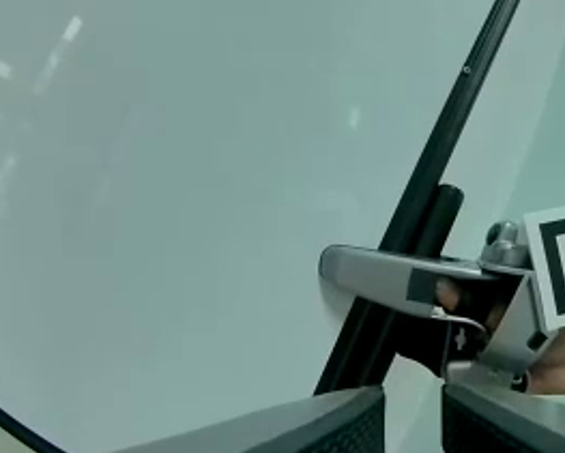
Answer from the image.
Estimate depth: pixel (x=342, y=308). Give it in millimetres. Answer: About 217 millimetres
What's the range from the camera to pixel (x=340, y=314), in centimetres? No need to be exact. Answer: About 22 centimetres
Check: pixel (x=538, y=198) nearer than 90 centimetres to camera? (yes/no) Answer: Yes
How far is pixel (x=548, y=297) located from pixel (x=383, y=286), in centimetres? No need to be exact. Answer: About 9 centimetres
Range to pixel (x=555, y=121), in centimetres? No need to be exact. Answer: About 63 centimetres
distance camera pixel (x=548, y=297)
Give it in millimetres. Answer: About 120 millimetres
